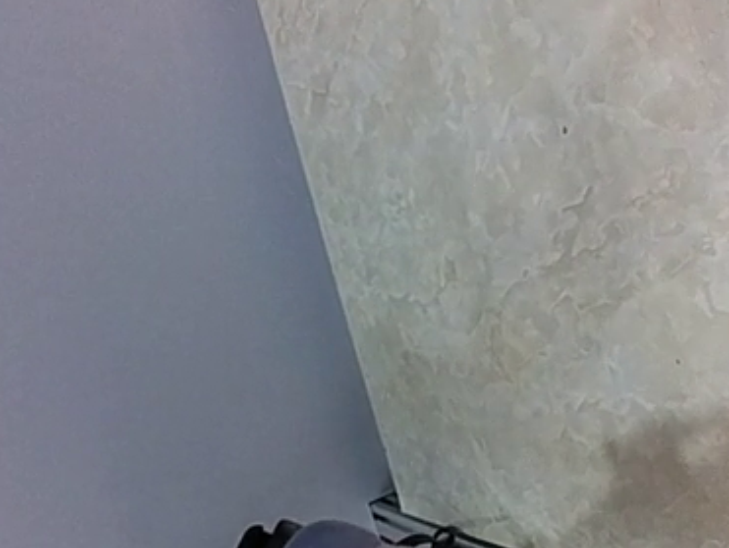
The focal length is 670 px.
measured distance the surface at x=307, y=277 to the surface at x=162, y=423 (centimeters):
21.0
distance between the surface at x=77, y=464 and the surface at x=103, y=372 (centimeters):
8.8
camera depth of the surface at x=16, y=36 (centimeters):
56.1
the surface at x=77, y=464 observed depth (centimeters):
55.6
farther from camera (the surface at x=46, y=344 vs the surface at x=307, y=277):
surface at x=307, y=277
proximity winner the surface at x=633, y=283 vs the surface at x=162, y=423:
surface at x=633, y=283
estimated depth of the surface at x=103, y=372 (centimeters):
57.8
